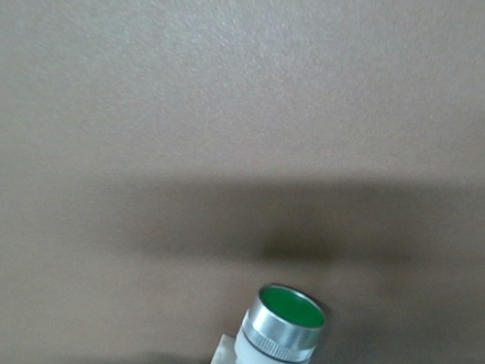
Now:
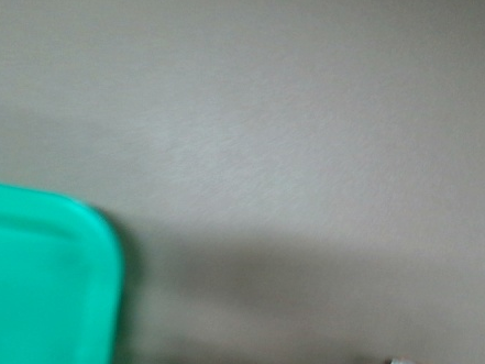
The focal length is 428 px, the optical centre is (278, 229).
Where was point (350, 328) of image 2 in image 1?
out of view
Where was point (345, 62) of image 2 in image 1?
out of view
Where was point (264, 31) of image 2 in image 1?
out of view
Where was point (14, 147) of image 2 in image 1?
out of view
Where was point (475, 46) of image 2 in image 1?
out of view
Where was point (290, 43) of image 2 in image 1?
out of view
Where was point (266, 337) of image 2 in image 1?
out of view
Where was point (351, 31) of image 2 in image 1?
out of view
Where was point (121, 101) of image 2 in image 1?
out of view
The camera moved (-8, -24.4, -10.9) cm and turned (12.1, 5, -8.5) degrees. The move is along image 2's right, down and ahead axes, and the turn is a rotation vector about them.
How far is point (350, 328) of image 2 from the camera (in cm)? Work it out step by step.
In image 1: out of view, so can't triangulate
Depth by eye ≈ 24.9 cm
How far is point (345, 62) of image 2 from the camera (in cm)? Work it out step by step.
In image 1: out of view, so can't triangulate
Depth by eye ≈ 23.8 cm
